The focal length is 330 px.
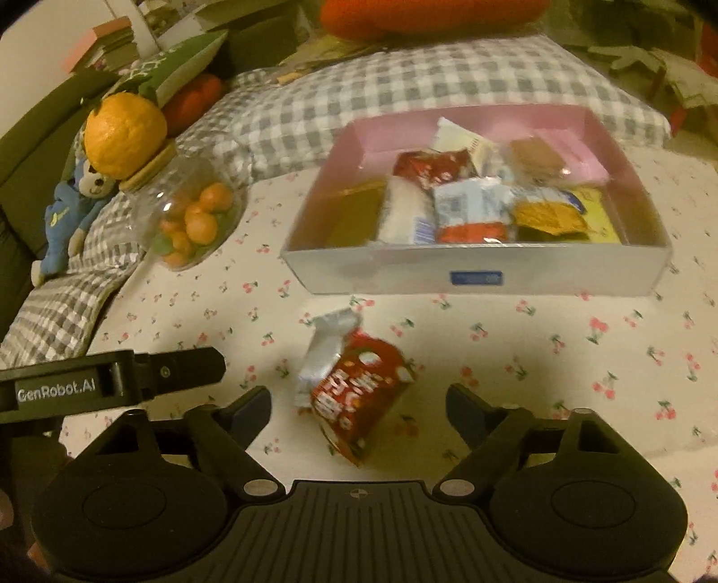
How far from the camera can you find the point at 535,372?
0.163 m

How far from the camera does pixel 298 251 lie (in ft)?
0.688

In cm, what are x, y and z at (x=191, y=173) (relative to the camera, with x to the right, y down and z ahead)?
(-18.7, -15.1, 31.5)

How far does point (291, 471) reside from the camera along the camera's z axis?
0.587ft

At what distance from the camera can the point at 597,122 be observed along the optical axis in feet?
0.673

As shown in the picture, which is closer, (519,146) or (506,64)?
(519,146)

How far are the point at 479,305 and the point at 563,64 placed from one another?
1.028 feet

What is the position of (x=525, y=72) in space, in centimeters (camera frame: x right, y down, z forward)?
(17.3, -24.8, 25.3)

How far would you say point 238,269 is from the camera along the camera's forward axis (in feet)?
1.011

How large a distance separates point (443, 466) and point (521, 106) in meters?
0.311

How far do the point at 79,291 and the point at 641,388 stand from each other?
578mm

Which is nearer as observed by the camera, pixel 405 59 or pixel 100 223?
pixel 405 59

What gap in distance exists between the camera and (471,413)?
105 mm

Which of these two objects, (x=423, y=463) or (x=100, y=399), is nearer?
(x=100, y=399)

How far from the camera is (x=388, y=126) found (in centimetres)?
30.7

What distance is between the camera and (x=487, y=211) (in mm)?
198

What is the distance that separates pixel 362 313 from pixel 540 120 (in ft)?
0.840
